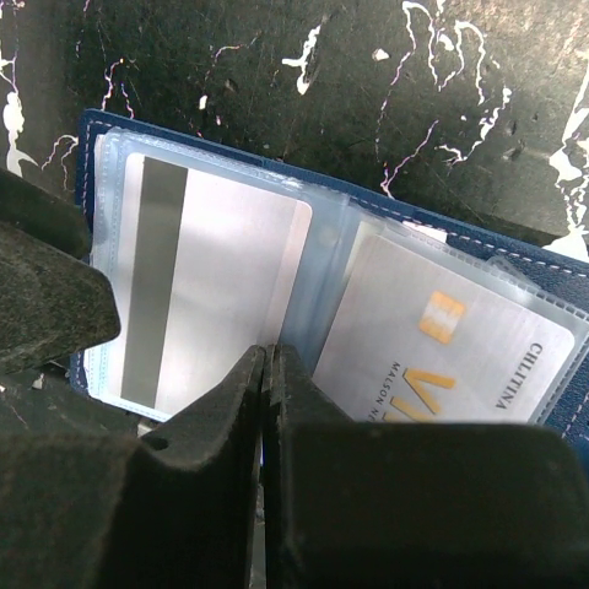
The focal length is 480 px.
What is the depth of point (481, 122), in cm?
11.6
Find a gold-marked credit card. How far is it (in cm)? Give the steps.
Pixel: (427, 344)
Endpoints: (336, 314), (552, 392)
Span in pixels = √((552 − 336)² + (392 − 314)²) = 230 px
Real span ≈ 5.7 cm
Depth = focal length × real span / span in pixels = 480 × 5.7 / 230 = 11.9 cm
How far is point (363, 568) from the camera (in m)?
0.029
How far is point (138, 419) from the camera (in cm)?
19.3
